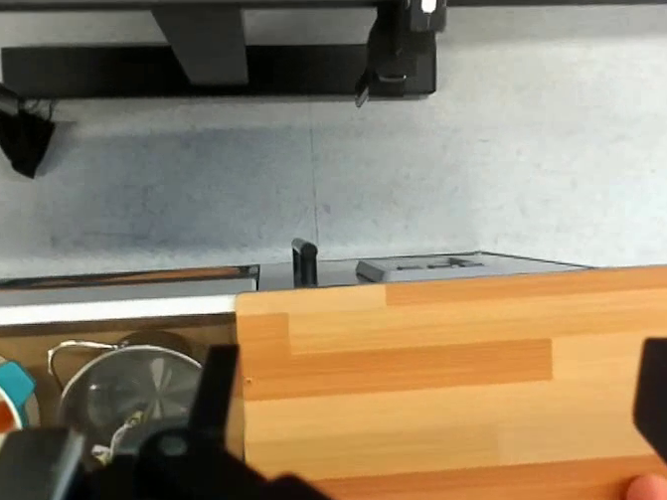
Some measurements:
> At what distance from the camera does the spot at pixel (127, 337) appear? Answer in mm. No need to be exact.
593 millimetres
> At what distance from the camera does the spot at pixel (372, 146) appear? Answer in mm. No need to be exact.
1161 millimetres
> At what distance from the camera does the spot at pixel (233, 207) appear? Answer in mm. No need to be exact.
1143 millimetres
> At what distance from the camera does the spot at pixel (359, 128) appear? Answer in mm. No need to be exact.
1157 millimetres
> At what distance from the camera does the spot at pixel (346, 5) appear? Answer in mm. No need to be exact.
412 millimetres
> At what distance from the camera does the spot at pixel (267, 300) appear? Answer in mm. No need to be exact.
516 millimetres
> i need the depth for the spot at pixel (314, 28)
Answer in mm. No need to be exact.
1106 millimetres
